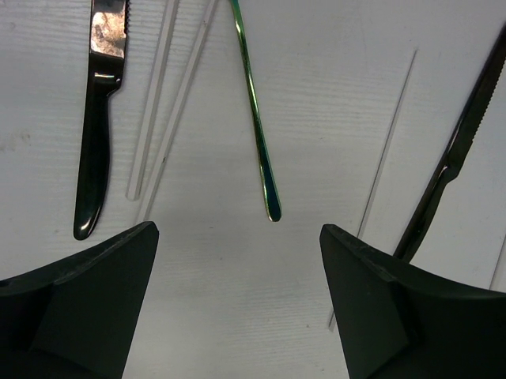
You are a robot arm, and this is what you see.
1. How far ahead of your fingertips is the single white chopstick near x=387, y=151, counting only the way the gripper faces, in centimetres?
~9.3 cm.
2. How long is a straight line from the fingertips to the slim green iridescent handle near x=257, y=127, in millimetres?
~87 mm.
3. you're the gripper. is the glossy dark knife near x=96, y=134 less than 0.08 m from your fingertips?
Nope.
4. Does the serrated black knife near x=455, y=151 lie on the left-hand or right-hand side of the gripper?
Right.
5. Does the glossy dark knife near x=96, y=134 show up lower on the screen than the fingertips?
Nope.
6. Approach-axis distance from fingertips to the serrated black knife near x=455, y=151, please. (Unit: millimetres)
~100 mm.
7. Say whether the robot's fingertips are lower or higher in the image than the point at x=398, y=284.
Higher.
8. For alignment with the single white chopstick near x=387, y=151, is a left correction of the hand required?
Nope.
